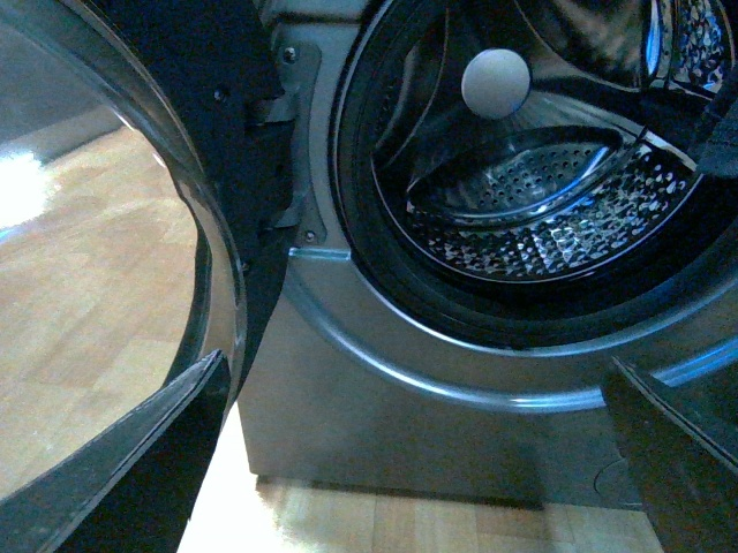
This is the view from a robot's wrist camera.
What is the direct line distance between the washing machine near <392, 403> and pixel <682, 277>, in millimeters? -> 310 mm
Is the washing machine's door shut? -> No, it's open.
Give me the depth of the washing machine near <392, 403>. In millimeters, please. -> 507 mm
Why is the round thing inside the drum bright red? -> The round thing inside the drum isn't red; it's white or pale grey.
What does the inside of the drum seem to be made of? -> Shiny metal
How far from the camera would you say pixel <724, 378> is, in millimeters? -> 443 mm
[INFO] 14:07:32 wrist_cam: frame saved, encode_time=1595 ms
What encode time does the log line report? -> The log line reports an encode time of 1595 ms.
